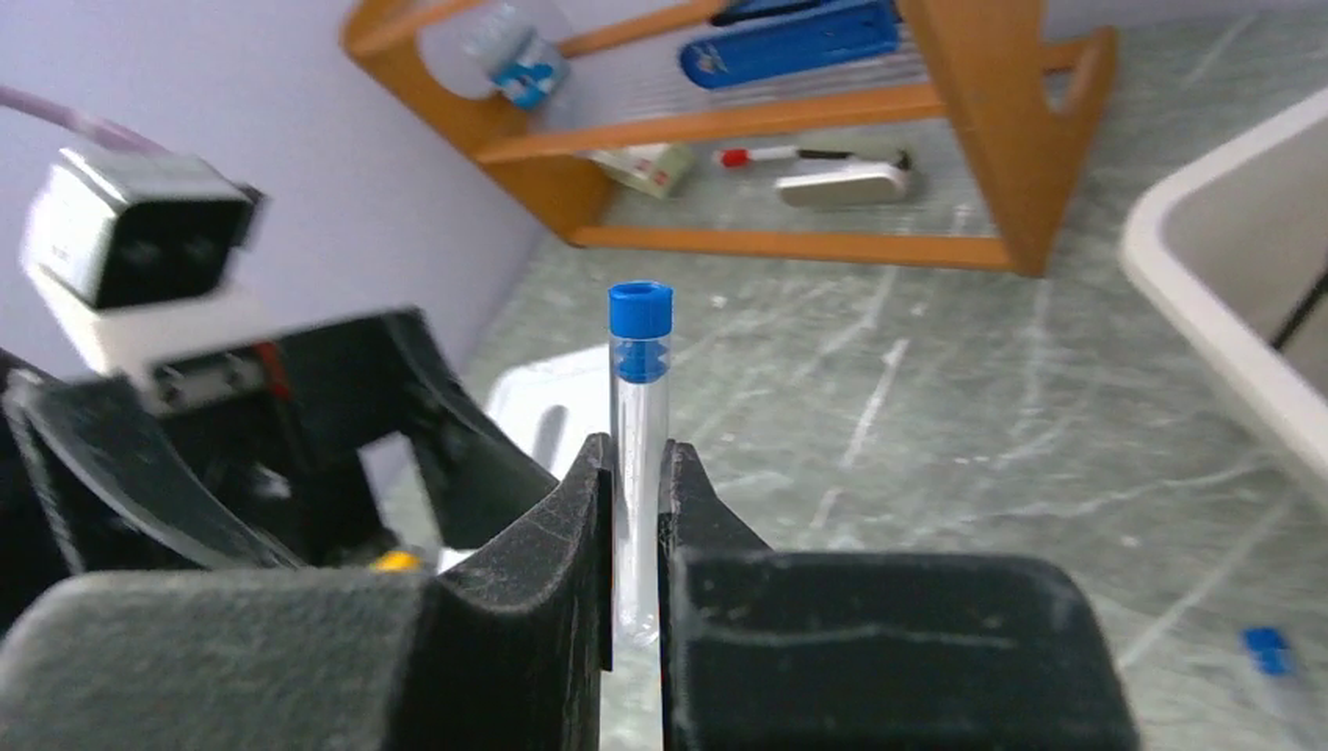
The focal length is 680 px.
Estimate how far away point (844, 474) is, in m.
0.45
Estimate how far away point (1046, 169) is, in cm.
40.1
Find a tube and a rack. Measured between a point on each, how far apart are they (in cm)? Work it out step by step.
Tube: pixel (638, 298), depth ~ 13.1 cm
Rack: pixel (984, 55), depth ~ 32.3 cm
Gap in the image plane ~ 20.7 cm
Depth gap = 32.3 - 13.1 = 19.2 cm
Straight-line distance = sqrt(gap in the image plane**2 + depth gap**2) = sqrt(20.7**2 + 19.2**2) = 28.2 cm
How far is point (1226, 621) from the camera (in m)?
0.30
